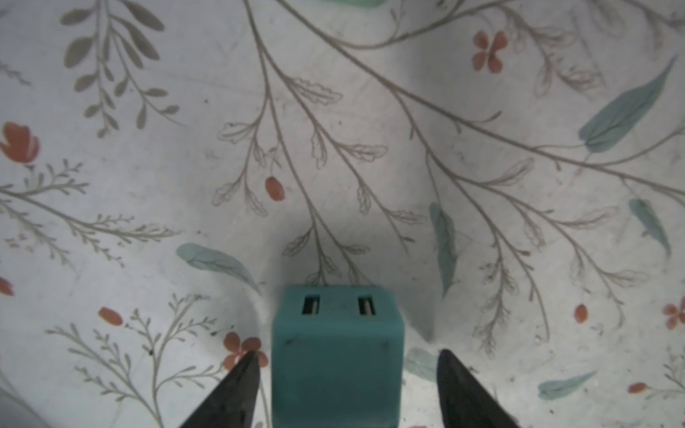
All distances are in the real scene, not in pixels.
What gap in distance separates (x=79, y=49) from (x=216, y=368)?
0.360 ft

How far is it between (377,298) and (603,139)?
93 mm

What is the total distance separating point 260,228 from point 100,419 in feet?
0.344

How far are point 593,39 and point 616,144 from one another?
0.111 ft

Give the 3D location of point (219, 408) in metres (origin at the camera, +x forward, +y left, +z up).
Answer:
(0.068, 0.032, -0.048)

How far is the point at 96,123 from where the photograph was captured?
0.083m

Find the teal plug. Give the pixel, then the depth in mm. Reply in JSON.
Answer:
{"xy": [336, 362], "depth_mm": 72}

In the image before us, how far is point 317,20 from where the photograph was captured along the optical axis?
7.8cm

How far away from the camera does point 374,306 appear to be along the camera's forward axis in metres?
0.083

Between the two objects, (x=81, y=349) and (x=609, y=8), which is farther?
(x=81, y=349)

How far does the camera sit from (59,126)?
0.083 m

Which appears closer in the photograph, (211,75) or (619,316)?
(211,75)

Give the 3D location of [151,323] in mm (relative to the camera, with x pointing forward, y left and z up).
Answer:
(98, 73, -39)

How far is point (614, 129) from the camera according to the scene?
0.086 meters

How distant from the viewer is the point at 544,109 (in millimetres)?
85

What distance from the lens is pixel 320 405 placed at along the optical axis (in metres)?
0.073

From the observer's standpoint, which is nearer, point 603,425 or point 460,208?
point 460,208

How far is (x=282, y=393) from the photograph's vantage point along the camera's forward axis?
73mm
